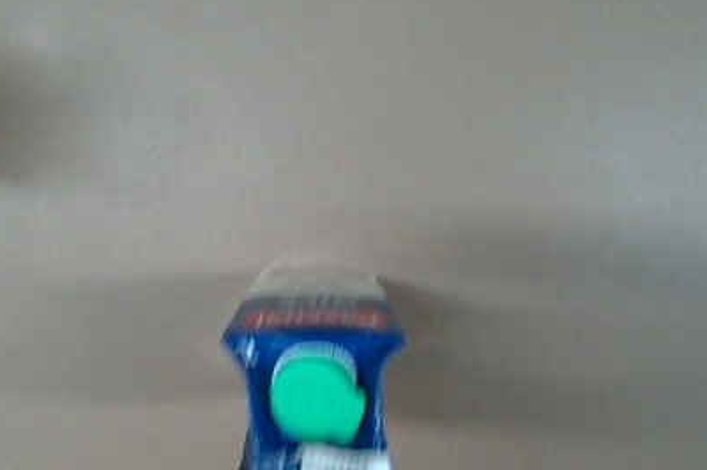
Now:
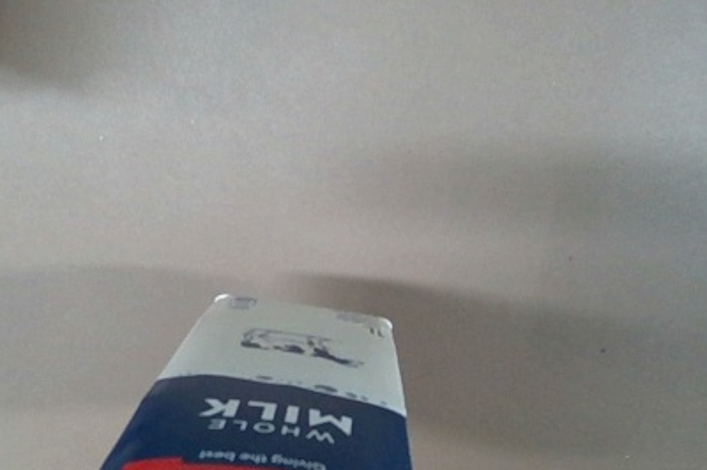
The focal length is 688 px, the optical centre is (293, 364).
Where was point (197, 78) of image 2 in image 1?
[128, 177]
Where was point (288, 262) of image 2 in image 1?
[207, 330]
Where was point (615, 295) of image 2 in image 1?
[484, 360]
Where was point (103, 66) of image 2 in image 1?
[48, 165]
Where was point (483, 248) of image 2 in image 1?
hidden
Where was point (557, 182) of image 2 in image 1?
[430, 266]
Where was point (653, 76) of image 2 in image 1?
[501, 182]
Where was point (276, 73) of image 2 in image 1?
[194, 174]
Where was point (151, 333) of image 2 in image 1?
[86, 391]
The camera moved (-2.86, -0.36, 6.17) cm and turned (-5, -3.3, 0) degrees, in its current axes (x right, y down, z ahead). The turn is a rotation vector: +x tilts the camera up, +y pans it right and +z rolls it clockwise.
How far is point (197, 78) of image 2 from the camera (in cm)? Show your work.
Match in image 1: (128, 177)
Lens distortion: small
Corrected for the turn = (128, 177) rotated by (5, 3.3, 0) degrees = (165, 114)
Parallax in y = 114 - 78 = 36 px
Pixels from centre = 114 - 364 = -250 px
Depth = (focal length * move down - pixels from centre * move ahead) / parallax = (688 * (-0.36) - (-250) * 6.17) / 36 = (-247.68 - (-1542.5)) / 36 = 1294.82 / 36 = 36.0 cm
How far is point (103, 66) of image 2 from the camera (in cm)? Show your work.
Match in image 1: (48, 165)
Lens distortion: small
Corrected for the turn = (48, 165) rotated by (5, 3.3, 0) degrees = (85, 103)
Parallax in y = 103 - 66 = 37 px
Pixels from centre = 103 - 364 = -261 px
Depth = (focal length * move down - pixels from centre * move ahead) / parallax = (688 * (-0.36) - (-261) * 6.17) / 37 = (-247.68 - (-1610.37)) / 37 = 1362.69 / 37 = 36.8 cm
